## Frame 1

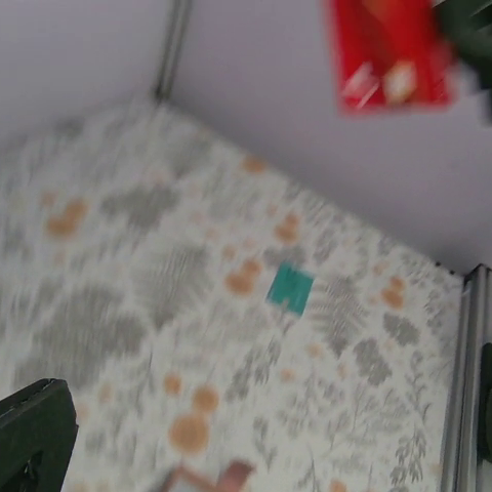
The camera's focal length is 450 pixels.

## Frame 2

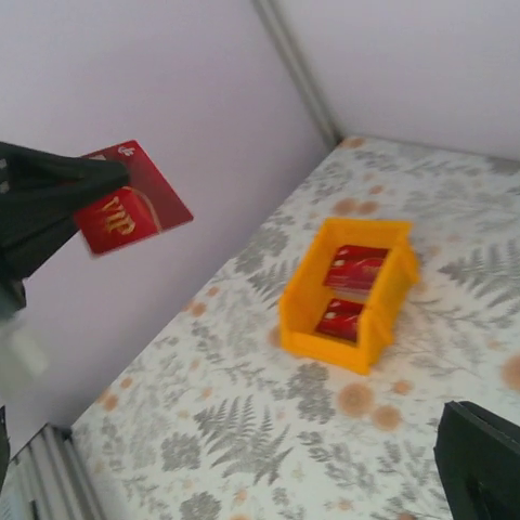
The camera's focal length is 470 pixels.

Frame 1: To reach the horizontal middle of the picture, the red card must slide left.
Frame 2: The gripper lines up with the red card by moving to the left.
